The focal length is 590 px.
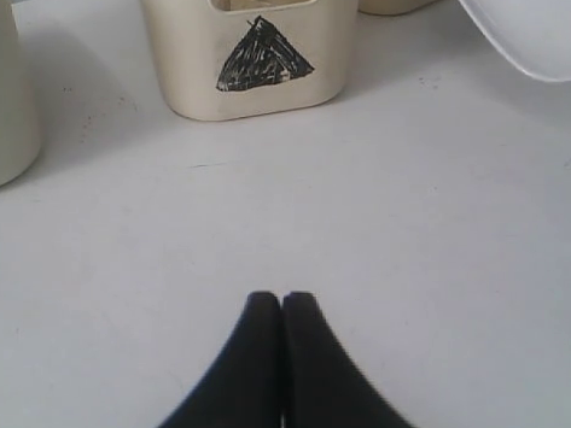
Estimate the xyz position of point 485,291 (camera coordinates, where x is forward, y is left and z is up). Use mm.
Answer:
(326, -107, -41)

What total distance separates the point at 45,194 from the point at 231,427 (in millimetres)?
361

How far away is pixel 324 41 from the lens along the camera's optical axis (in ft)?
1.444

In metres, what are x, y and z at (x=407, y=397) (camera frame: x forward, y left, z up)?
(0.276, -0.055, -0.082)

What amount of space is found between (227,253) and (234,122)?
15.2 cm

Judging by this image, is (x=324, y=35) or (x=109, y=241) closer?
(x=109, y=241)

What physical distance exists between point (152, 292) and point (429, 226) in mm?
169

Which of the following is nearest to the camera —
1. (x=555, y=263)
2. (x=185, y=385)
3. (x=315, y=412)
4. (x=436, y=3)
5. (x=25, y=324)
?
(x=315, y=412)

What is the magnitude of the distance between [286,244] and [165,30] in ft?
0.585

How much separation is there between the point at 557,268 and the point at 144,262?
233 mm

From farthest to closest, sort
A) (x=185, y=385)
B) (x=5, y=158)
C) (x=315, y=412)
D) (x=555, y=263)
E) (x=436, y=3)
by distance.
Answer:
1. (x=436, y=3)
2. (x=5, y=158)
3. (x=555, y=263)
4. (x=185, y=385)
5. (x=315, y=412)

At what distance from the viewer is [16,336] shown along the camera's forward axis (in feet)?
1.003

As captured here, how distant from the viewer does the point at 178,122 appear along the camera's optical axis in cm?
46.9

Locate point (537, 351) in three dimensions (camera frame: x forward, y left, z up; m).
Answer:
(0.296, -0.121, -0.066)

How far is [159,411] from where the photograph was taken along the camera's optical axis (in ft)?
0.893

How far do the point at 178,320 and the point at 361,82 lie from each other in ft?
0.967

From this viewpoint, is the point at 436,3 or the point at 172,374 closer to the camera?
the point at 172,374

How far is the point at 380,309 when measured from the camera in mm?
317

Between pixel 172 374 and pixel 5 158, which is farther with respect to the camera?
pixel 5 158

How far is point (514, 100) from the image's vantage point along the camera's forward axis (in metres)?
0.489

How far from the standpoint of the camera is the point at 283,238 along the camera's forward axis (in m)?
0.361

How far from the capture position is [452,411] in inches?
10.67

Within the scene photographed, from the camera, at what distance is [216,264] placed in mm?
344
